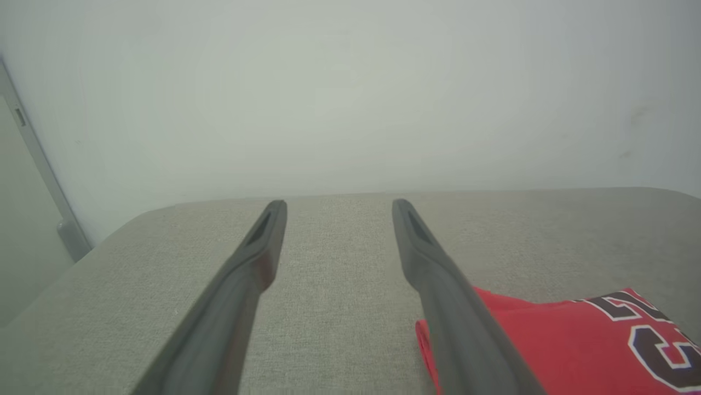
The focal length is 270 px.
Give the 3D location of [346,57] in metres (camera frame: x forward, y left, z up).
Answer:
(0.542, 0.007, 0.265)

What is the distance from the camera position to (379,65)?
0.55 m

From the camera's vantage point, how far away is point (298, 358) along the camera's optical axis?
21.8 centimetres

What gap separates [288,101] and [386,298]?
1.497 ft

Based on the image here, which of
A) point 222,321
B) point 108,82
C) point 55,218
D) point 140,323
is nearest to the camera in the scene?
point 222,321

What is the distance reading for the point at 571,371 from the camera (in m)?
0.18

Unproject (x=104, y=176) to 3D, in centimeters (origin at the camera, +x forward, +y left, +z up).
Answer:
(63.2, 59.8, 2.9)

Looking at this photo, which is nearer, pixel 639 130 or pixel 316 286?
pixel 316 286

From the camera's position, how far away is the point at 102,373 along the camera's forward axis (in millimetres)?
208

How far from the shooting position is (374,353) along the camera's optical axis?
0.22 metres

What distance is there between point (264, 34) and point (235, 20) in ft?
0.19

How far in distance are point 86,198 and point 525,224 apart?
966 mm

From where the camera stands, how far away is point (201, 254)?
1.112 feet

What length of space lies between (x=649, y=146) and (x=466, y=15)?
0.62 meters

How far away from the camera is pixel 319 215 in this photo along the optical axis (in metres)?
0.42

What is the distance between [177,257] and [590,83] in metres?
0.87

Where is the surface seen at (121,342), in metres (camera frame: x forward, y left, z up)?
(0.233, 0.208, -0.140)

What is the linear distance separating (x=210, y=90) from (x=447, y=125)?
1.704 feet

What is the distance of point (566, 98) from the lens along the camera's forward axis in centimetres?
59.9

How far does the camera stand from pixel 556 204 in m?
0.43

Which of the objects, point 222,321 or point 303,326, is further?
point 303,326

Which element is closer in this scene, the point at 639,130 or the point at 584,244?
the point at 584,244

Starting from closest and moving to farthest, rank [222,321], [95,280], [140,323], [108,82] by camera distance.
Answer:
[222,321] < [140,323] < [95,280] < [108,82]
